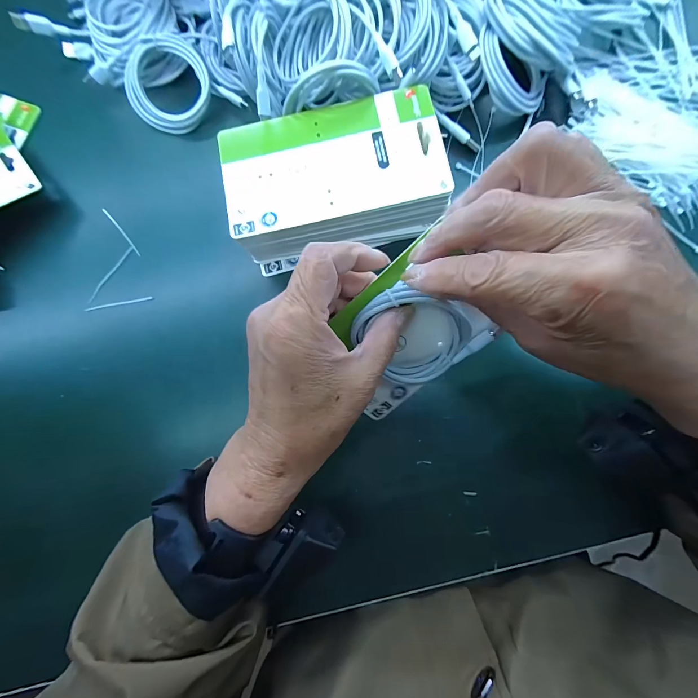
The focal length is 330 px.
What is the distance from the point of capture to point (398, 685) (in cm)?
21.2

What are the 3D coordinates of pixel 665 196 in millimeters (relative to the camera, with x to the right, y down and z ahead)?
(276, -133, 285)

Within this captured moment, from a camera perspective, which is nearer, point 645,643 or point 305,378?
point 305,378

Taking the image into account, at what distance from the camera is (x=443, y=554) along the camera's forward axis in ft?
0.862

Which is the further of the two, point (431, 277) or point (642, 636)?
point (642, 636)

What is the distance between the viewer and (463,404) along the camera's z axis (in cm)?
27.9

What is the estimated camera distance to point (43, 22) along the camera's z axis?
0.322 meters

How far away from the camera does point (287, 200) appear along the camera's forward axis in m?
0.262

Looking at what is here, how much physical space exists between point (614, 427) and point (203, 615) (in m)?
0.263

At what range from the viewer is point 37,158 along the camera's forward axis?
34.6cm

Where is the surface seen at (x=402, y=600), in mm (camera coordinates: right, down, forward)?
(43, 199, 259)

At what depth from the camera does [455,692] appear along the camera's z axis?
0.657 feet

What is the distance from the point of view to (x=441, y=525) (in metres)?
0.266

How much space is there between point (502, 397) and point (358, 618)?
8.20 inches

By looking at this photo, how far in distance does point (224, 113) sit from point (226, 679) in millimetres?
487

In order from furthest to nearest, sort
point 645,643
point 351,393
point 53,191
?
1. point 53,191
2. point 645,643
3. point 351,393

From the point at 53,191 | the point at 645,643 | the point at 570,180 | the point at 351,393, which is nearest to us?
the point at 570,180

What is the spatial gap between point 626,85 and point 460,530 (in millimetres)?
425

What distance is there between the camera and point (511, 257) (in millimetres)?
143

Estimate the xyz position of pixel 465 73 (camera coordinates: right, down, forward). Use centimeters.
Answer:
(10.5, -24.7, 29.4)

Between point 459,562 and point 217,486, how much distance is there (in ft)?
0.653

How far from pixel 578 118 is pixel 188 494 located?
0.442 meters
